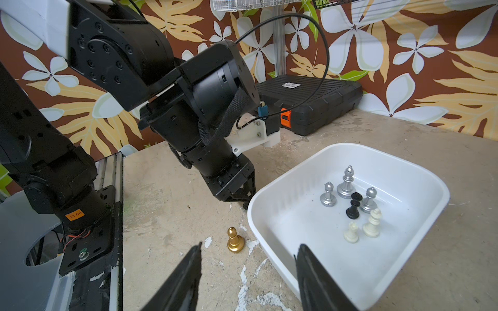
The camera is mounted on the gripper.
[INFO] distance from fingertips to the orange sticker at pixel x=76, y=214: 14.9 inches.
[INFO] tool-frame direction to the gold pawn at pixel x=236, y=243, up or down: Down.
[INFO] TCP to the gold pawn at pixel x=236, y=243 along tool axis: 4.6 inches.
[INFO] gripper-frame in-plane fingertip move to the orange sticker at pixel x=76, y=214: Left: 12.1 inches; down: 5.5 inches.
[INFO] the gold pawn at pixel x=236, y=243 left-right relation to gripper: Left.
